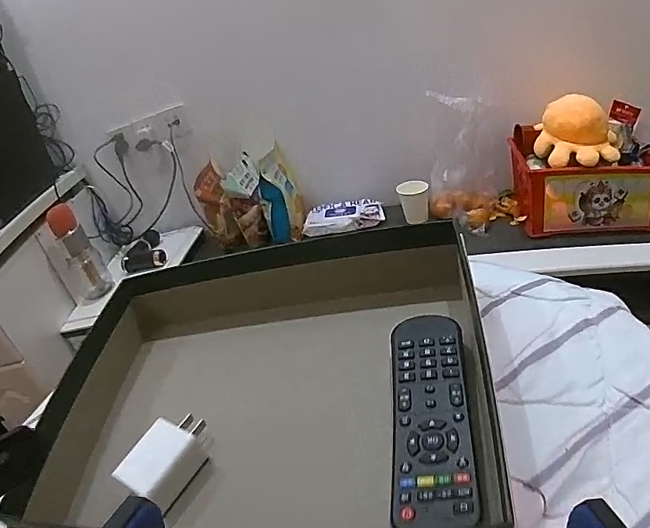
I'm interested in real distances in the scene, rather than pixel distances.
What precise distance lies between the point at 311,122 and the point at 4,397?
1045 millimetres

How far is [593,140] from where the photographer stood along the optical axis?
874 mm

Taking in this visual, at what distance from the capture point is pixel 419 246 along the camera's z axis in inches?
13.69

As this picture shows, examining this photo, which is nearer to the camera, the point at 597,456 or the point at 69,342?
the point at 597,456

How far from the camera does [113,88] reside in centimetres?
115.5

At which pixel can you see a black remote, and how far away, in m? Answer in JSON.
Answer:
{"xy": [434, 429], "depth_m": 0.237}

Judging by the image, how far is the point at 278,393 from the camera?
1.019ft

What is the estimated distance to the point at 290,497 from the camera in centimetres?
24.0

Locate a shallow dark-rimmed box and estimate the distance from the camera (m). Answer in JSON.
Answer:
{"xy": [91, 379], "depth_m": 0.328}

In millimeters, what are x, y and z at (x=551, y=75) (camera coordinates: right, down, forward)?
(507, -467, 981)

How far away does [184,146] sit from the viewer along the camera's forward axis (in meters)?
1.222

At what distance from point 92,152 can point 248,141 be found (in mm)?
477

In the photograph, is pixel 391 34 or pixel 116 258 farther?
pixel 116 258

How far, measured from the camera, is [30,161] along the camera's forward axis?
1105 mm

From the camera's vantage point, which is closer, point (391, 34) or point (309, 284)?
point (309, 284)

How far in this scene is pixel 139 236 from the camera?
1.371 meters

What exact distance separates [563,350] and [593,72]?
97.5cm

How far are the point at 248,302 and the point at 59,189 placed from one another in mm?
1065

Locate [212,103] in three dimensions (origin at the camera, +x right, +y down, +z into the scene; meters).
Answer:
(-0.284, -0.413, 1.154)

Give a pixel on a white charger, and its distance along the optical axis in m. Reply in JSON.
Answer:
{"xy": [165, 462], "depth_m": 0.253}
